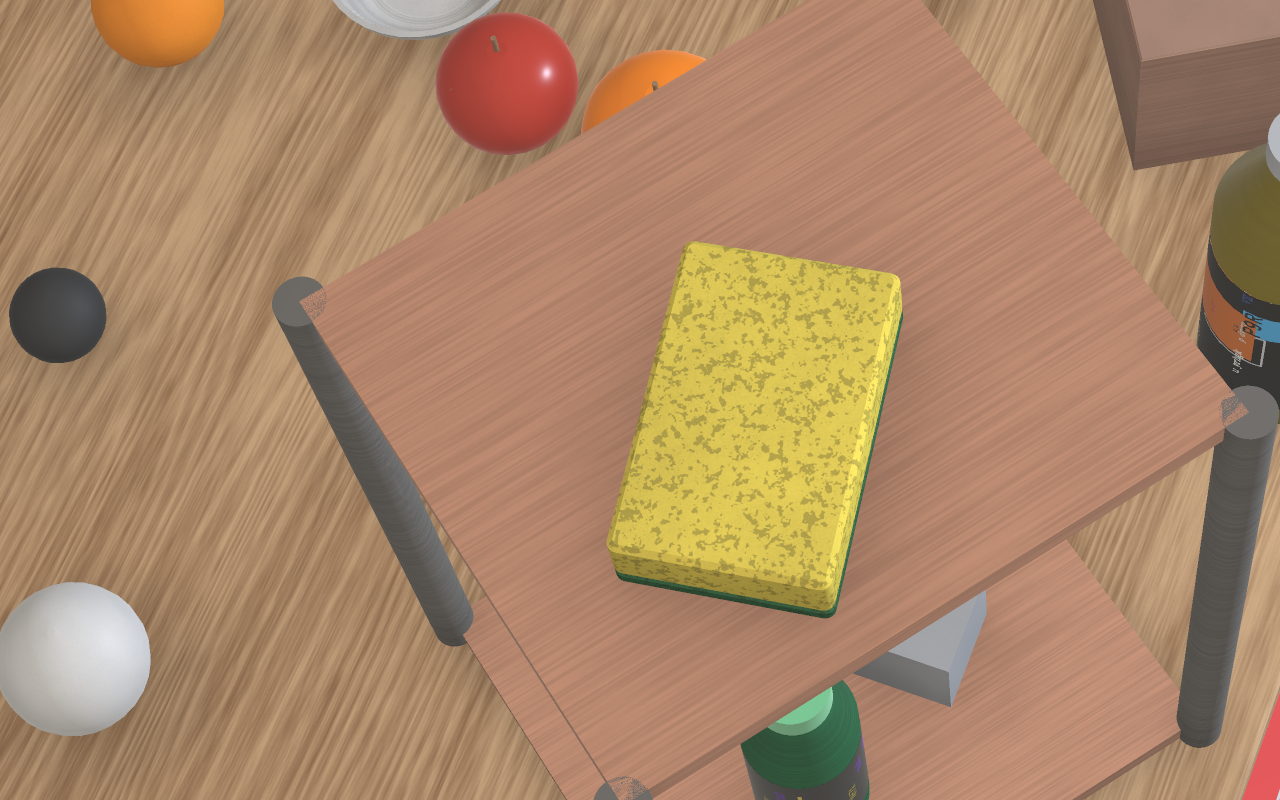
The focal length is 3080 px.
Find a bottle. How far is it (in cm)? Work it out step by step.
Location: (811, 752)
Endpoints: (744, 757), (862, 738)
Apparent size = √((862 - 744)² + (757 - 738)²) = 120 px
Physical size ≈ 4.5 cm
Distance = focal length × physical size / apparent size = 3080 × 4.5 / 120 = 115.5 cm
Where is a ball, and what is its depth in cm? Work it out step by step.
Location: (57, 315)
Endpoints: (58, 268), (58, 362)
Apparent size = 362 - 268 = 94 px
Physical size ≈ 4.2 cm
Distance = focal length × physical size / apparent size = 3080 × 4.2 / 94 = 137.6 cm
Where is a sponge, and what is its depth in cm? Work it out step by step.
Location: (757, 429)
Endpoints: (716, 597), (793, 258)
Apparent size = √((793 - 716)² + (597 - 258)²) = 348 px
Physical size ≈ 11.2 cm
Distance = focal length × physical size / apparent size = 3080 × 11.2 / 348 = 99.1 cm
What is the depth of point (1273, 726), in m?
2.027
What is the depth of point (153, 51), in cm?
141.1
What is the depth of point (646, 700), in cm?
95.8
